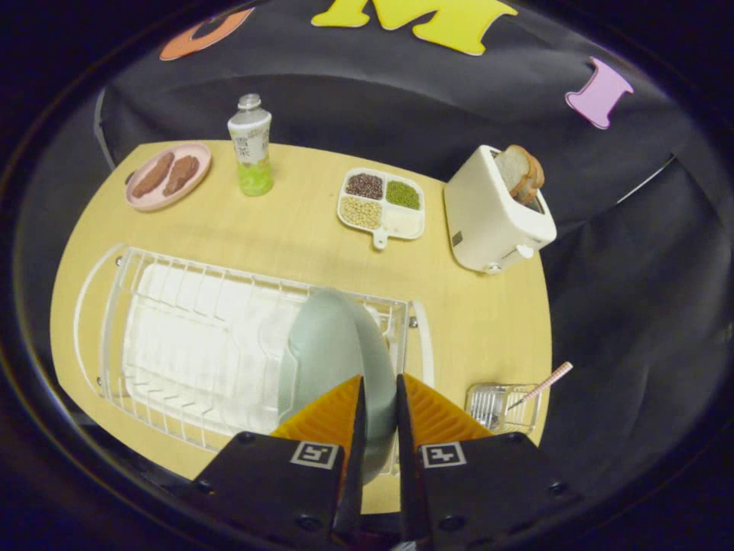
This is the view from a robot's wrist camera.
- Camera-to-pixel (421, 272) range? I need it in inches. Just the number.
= 17.7
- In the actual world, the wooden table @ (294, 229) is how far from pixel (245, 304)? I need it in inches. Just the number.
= 6.8
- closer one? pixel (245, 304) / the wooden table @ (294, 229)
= pixel (245, 304)
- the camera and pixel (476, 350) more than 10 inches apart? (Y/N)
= Y
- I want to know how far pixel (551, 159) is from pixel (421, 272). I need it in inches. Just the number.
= 21.8
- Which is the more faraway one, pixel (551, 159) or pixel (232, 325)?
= pixel (551, 159)
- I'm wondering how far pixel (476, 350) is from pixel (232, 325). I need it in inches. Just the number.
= 16.3
